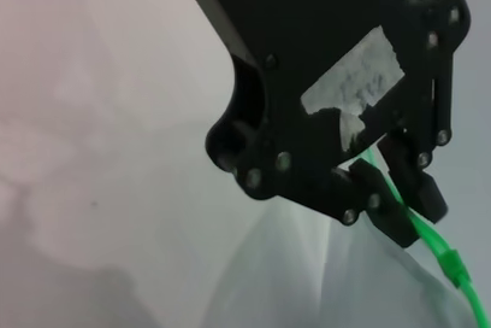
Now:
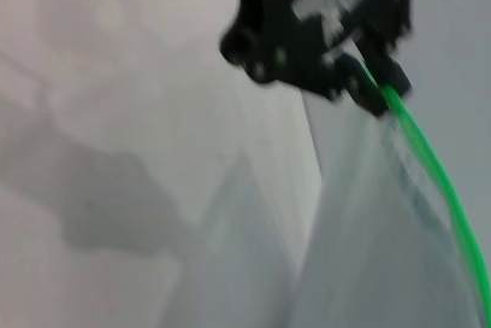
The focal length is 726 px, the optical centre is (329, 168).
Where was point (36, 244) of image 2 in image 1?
[40, 245]
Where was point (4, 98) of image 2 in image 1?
[4, 94]
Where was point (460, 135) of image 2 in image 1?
[479, 123]
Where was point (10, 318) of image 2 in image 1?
[14, 324]
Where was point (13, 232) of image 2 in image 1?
[16, 233]
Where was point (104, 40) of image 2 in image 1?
[108, 32]
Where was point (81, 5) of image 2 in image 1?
out of view
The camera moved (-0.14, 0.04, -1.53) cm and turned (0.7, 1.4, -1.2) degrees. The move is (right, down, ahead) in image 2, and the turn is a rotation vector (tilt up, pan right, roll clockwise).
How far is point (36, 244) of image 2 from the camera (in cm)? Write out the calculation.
In image 1: (40, 245)
Lens distortion: small
Without the rotation = (40, 245) rotated by (-0.7, -1.4, 1.2) degrees = (17, 248)
Shift in x = 17 - 36 = -19 px
Pixels from centre = 17 - 329 = -312 px
Depth = (focal length * move right - pixels from centre * move ahead) / shift = (726 * (-0.14) - (-312) * (-1.53)) / (-19) = (-101.64 - 477.36) / (-19) = -579 / (-19) = 30.5 cm
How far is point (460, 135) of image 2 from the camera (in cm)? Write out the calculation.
In image 1: (479, 123)
Lens distortion: small
Without the rotation = (479, 123) rotated by (-0.7, -1.4, 1.2) degrees = (461, 135)
Shift in x = 461 - 460 = 1 px, too small to triangulate
Depth ~ 50.6 cm
